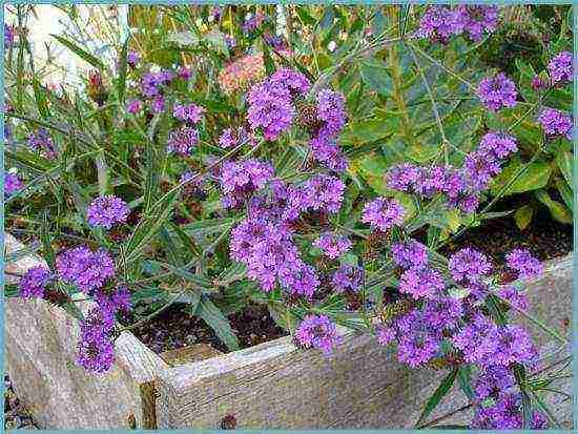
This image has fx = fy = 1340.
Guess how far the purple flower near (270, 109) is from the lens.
1.57 m
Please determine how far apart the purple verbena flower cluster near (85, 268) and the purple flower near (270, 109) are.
0.30 m
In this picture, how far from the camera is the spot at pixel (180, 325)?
1.90 m
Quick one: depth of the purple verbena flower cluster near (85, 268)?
1.62 m
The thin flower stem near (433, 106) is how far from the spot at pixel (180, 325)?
0.47 m
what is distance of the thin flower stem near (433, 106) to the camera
1.78 m
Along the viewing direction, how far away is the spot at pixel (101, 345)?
1.63 m
